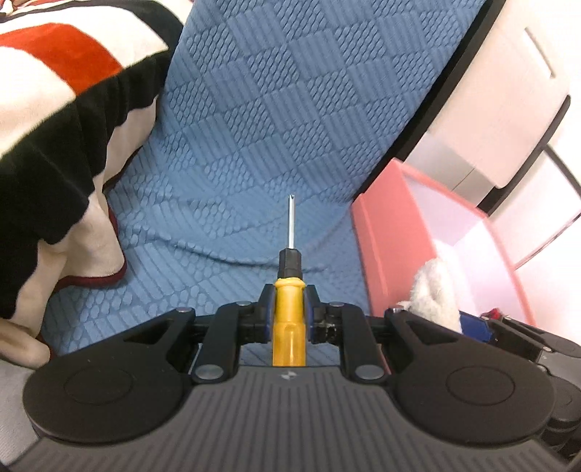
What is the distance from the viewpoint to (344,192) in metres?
0.464

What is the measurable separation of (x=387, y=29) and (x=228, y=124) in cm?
27.8

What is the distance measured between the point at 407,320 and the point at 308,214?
32.2cm

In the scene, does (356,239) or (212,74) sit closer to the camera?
(212,74)

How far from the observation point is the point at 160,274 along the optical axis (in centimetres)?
25.1

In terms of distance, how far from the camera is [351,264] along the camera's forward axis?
378 mm

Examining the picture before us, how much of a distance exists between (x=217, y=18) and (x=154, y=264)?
0.324 m

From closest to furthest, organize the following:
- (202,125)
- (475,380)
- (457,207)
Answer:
(475,380), (202,125), (457,207)

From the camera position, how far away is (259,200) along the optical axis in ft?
1.233

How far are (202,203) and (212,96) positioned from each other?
0.166 m

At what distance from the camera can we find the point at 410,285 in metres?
0.295

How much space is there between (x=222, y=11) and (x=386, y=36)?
0.230 m

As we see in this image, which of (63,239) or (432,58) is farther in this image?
(432,58)

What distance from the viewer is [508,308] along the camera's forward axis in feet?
1.256

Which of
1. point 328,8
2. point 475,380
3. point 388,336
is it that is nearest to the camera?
point 475,380

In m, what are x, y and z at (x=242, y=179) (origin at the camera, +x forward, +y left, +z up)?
(0.386, 0.068, 0.069)

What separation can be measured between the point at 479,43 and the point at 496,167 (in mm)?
274

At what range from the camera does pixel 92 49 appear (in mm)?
160

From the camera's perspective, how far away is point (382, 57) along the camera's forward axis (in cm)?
32.4

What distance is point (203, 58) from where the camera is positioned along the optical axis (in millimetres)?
314

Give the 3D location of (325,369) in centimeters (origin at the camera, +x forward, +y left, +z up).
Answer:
(6.1, -0.9, -3.5)

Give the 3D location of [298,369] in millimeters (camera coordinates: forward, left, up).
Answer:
(61, -2, -35)

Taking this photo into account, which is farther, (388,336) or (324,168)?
(324,168)
